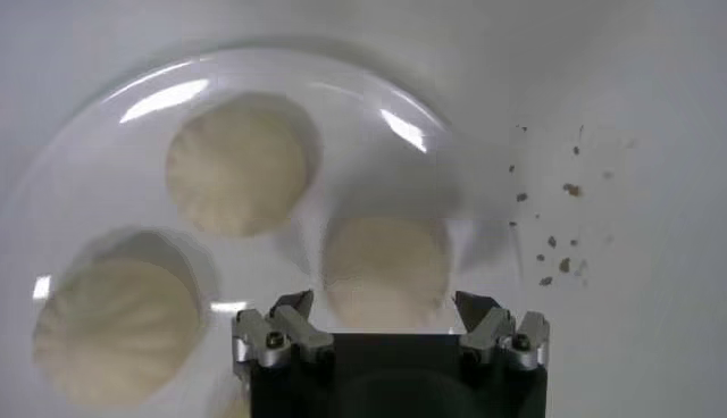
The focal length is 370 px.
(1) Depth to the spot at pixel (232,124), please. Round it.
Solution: Roughly 24 centimeters.
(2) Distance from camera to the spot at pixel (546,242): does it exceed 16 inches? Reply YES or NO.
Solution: NO
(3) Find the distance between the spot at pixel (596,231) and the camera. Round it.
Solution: Its depth is about 28 centimeters.
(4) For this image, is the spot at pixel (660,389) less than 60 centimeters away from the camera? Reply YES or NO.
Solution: YES
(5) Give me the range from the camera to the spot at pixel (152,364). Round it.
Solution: 21 centimeters from the camera.
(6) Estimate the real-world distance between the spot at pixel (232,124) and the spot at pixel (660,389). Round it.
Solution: I'd say 37 centimeters.
